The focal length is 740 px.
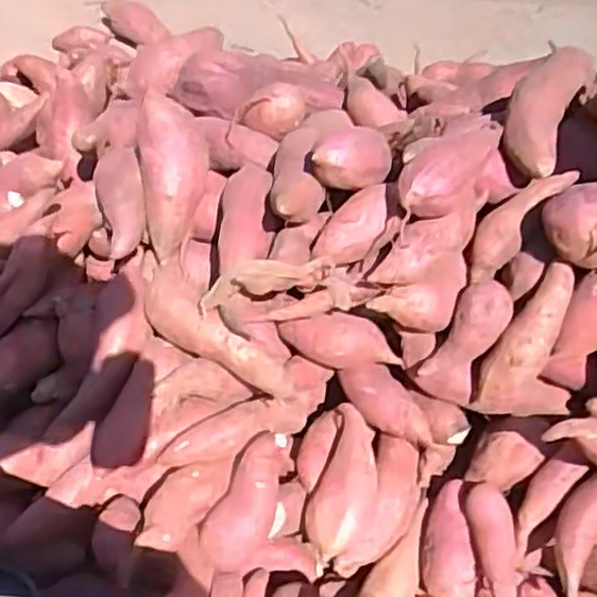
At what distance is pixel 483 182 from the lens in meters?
0.671

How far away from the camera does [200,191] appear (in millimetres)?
729

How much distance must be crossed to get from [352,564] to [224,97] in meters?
0.528

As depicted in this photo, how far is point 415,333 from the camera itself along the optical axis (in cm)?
68.2

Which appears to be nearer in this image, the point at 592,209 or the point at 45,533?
the point at 592,209

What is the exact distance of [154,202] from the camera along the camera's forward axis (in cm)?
71.1

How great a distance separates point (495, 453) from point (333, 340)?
177 mm

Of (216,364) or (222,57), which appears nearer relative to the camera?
(216,364)

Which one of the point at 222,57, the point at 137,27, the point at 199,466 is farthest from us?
the point at 137,27

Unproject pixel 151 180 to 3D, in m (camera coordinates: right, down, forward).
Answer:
(-0.141, -0.113, 0.713)

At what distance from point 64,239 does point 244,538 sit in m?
0.378

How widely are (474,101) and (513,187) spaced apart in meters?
0.223

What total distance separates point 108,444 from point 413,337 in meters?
0.291

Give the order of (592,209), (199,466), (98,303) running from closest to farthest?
1. (592,209)
2. (199,466)
3. (98,303)

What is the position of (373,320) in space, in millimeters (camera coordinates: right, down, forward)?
(72, 21, 710)

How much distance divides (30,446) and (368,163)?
397 mm

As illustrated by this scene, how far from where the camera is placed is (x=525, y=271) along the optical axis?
654 mm

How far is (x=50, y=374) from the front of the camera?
0.761 meters

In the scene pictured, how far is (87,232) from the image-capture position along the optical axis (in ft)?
2.660

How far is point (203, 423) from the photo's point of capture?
0.668m

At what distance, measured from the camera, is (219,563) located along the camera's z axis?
0.610 metres

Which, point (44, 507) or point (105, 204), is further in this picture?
point (105, 204)

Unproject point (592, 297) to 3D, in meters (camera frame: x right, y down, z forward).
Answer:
(0.241, 0.000, 0.613)
